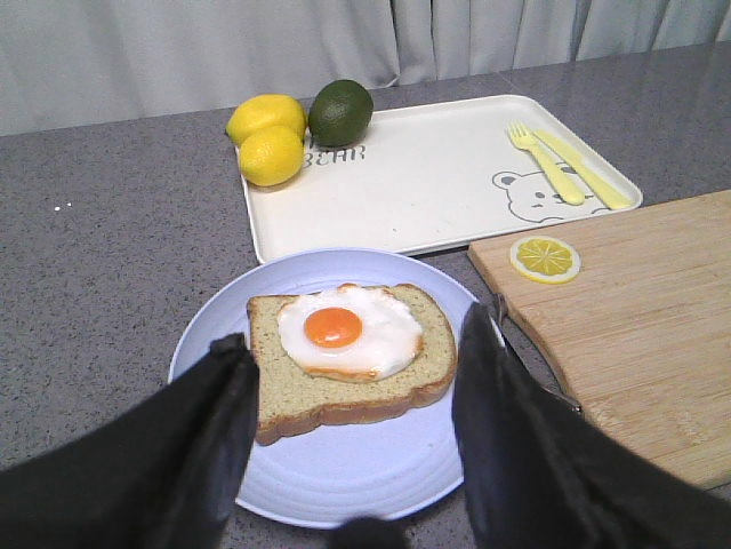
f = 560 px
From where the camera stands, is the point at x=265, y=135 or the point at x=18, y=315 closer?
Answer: The point at x=18, y=315.
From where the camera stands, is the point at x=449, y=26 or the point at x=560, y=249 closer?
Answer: The point at x=560, y=249.
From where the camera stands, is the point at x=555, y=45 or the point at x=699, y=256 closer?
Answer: The point at x=699, y=256.
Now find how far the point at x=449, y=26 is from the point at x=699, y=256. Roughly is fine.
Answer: 45 cm.
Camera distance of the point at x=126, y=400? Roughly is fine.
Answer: 39 cm.
